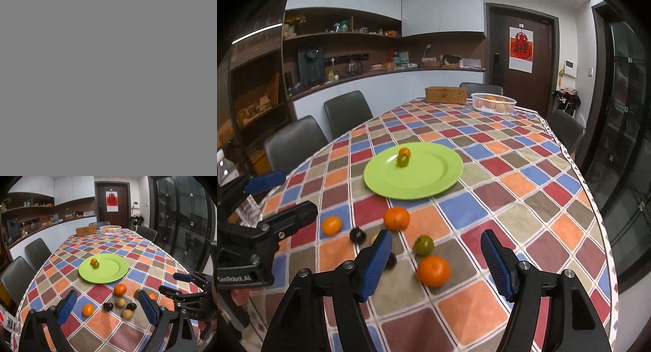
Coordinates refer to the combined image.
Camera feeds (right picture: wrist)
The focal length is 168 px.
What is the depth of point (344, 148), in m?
0.498
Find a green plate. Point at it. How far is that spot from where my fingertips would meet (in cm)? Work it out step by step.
Where the fingertips would meet: pixel (437, 232), depth ≈ 12.9 cm
Green plate: pixel (428, 187), depth ≈ 31.2 cm
Forward = object depth − fingertip depth = 31.2 − 12.9 = 18.3 cm
Right of the fingertips ≈ -1.5 cm
Down from the fingertips ≈ -3.6 cm
Total distance = √(forward² + right² + down²) = √(18.3² + (-1.5)² + (-3.6)²) = 18.7 cm
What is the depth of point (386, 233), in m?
0.111
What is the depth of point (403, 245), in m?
0.232
